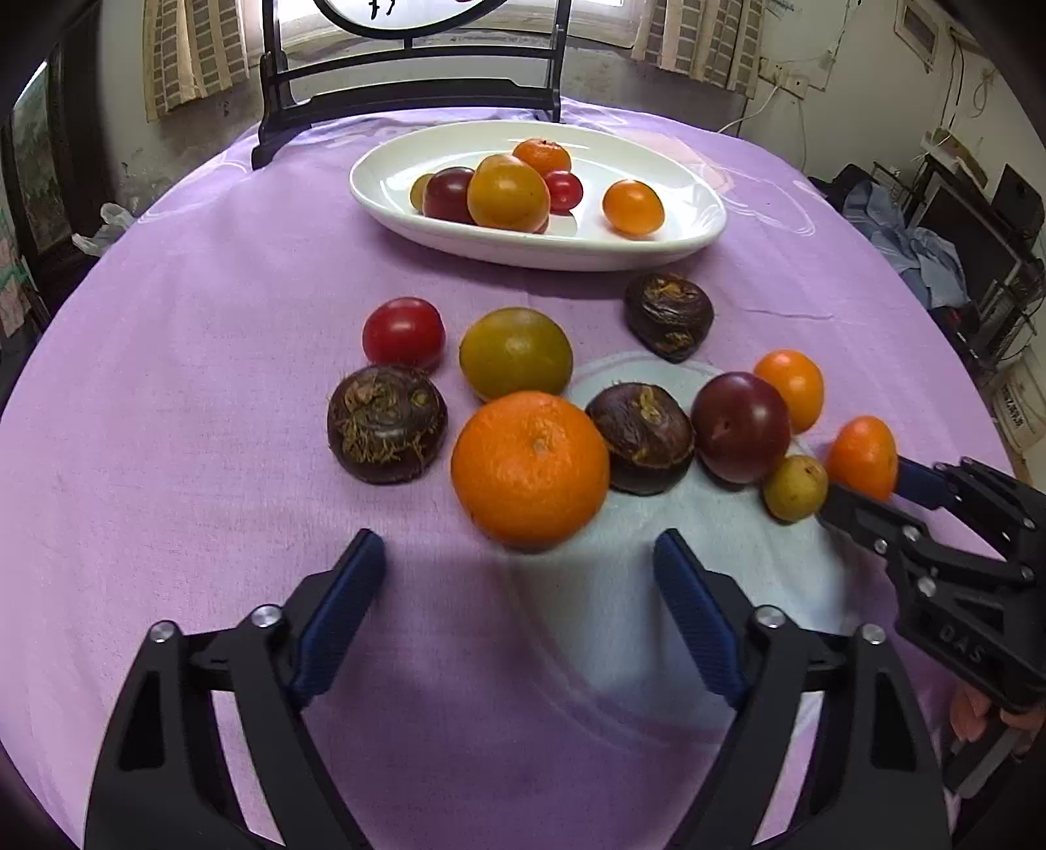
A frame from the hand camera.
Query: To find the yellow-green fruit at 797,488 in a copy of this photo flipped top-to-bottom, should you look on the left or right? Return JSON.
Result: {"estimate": "right"}
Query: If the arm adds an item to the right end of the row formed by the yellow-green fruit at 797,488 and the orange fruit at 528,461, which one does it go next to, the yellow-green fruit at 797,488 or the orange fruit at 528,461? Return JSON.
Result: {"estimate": "the yellow-green fruit"}
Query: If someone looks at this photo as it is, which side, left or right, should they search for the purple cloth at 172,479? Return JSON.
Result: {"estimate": "left"}
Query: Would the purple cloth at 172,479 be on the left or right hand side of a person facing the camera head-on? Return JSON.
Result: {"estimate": "right"}
